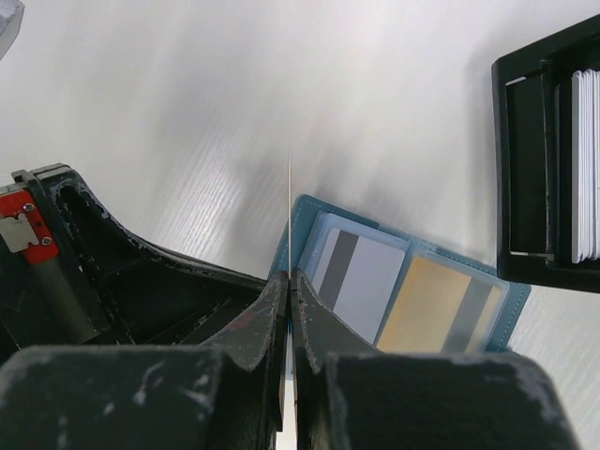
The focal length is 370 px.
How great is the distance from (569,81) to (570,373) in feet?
0.542

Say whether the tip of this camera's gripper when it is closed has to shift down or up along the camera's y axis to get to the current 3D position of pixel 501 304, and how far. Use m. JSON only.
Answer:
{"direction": "down", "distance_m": 0.026}

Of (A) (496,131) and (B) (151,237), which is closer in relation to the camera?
(A) (496,131)

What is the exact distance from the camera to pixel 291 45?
24.4 cm

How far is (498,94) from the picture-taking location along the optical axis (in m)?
0.197

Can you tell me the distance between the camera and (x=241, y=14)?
250 millimetres

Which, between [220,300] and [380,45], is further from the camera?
[380,45]

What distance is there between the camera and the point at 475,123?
22.4 cm

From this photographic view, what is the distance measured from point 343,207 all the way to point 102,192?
0.176 meters

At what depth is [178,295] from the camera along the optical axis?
0.146 m

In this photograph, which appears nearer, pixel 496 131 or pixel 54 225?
pixel 54 225

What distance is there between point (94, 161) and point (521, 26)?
29.9 cm

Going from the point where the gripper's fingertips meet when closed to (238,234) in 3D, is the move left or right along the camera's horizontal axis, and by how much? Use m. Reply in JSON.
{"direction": "left", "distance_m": 0.038}

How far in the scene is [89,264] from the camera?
11.4 centimetres

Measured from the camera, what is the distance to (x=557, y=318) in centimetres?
21.7

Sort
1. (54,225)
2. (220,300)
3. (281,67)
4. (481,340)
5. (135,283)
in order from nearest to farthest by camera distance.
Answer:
1. (54,225)
2. (135,283)
3. (220,300)
4. (481,340)
5. (281,67)

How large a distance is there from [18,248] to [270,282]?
0.240 ft

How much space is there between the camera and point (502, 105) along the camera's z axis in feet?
0.637

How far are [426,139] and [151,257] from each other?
0.177 m

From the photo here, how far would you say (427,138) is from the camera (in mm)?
229

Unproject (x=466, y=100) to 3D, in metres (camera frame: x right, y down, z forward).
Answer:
(0.103, -0.079, 0.225)

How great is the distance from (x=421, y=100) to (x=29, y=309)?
8.82 inches

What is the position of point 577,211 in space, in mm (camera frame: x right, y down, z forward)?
(127, -8, 167)

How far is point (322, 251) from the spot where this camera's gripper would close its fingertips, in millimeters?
51

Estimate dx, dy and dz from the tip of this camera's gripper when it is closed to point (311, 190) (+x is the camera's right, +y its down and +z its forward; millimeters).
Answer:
(11, -45, 93)

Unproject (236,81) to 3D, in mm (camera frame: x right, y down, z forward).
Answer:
(-43, -100, 250)

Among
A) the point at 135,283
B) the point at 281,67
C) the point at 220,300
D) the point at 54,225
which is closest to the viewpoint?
the point at 54,225
